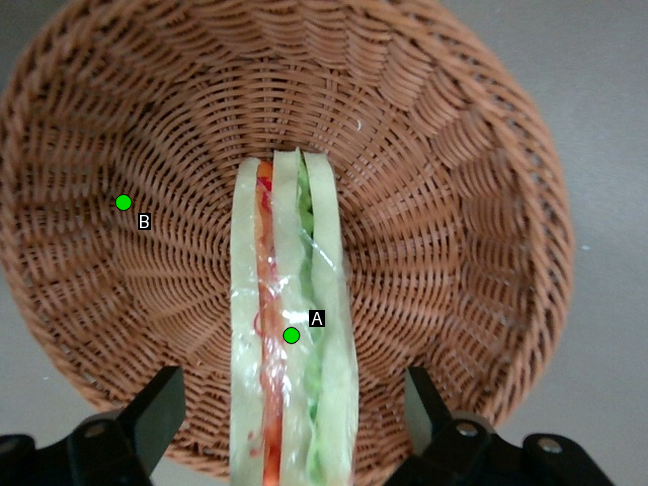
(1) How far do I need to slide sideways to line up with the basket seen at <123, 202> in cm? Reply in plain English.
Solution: It comes to 11.0 cm to the left.
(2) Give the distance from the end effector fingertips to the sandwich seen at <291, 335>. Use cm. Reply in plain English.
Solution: My estimate: 1.7 cm.
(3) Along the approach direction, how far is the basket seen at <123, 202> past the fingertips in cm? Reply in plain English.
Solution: About 8.5 cm along the axis.
